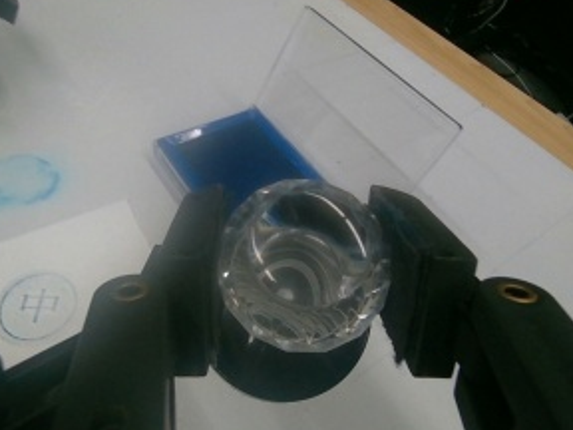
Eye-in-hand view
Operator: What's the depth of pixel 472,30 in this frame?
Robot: Around 181.8 cm.
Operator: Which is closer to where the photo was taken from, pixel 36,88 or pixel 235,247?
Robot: Pixel 235,247 is closest.
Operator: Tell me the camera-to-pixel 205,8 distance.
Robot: Maybe 44.4 cm.
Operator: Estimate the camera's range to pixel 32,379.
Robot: 6.2 cm from the camera.
